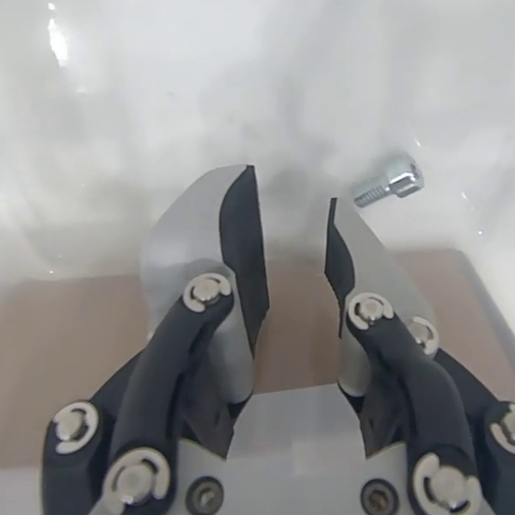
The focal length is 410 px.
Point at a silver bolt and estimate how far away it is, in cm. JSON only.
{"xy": [388, 180], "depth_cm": 13.4}
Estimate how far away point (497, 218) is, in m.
0.163
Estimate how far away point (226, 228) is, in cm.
11.0
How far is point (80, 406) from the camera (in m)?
0.074
